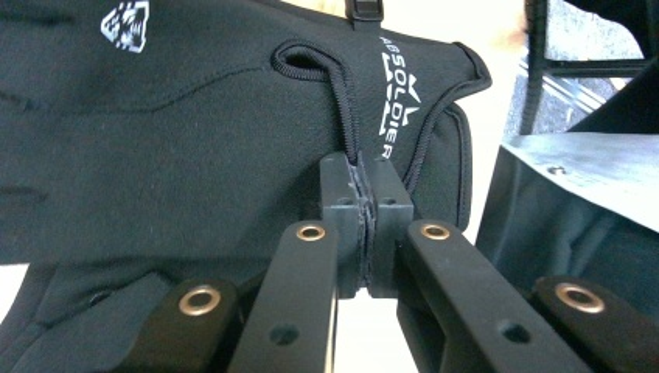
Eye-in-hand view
Q: Which is further off, the glove at x=193, y=117 or the point at x=513, y=75?
A: point at x=513, y=75
Q: need distance the point at x=195, y=90 to the glove at x=193, y=117
[inches] Leave out the unit.
A: 0.3
Q: Which object, the point at x=395, y=163 or the point at x=331, y=210, has more distance to the camera?
A: point at x=395, y=163
